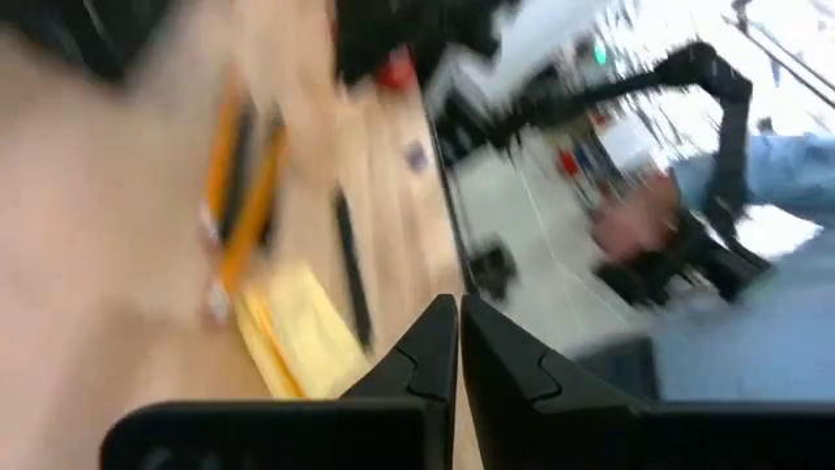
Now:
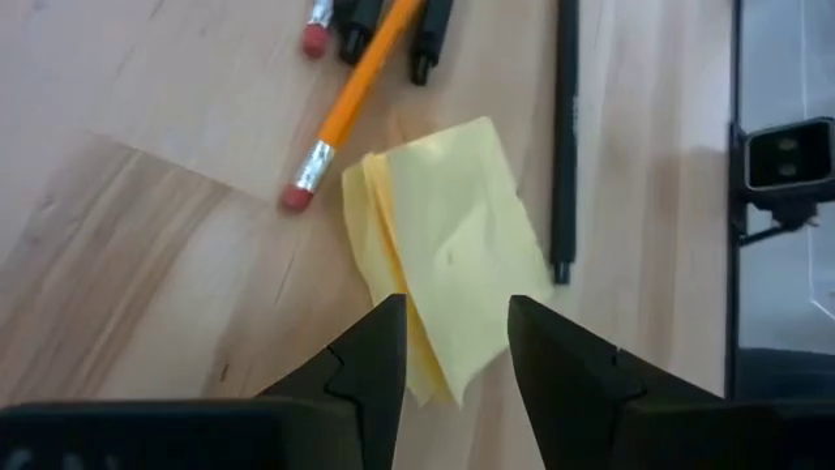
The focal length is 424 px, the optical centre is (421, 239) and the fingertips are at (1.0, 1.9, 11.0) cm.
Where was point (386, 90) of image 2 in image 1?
[249, 263]
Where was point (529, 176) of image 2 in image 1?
[336, 292]
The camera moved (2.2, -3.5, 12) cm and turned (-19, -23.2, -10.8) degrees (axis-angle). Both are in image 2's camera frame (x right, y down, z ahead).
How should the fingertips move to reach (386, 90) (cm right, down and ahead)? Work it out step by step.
In image 1: (249, 263)
Lens distortion: small
Corrected for the turn = (249, 263) rotated by (19, 23.2, 10.8) degrees = (438, 106)
Parallax in x = 438 − 386 = 52 px
Pixels from centre = 438 − 421 = 17 px
Depth = (focal length × move right − pixels from centre × move ahead) ÷ parallax = (424 × 2.2 − 17 × 12) ÷ 52 = (932.8 − 204) ÷ 52 = 728.8 ÷ 52 = 14.0 cm
Right of the camera = (x − centre x) × depth ÷ focal length = (386 − 421) × 14.0 ÷ 424 = -1.2 cm
Down from the camera = (y − centre y) × depth ÷ focal length = (90 − 239) × 14.0 ÷ 424 = -4.9 cm
Offset = (right, down, depth) − fingertips = (-1.2, -4.9, 14.0) − (1.0, 1.9, 11.0) = (-2.2, -6.8, 3.0) cm
Between the fingers? no
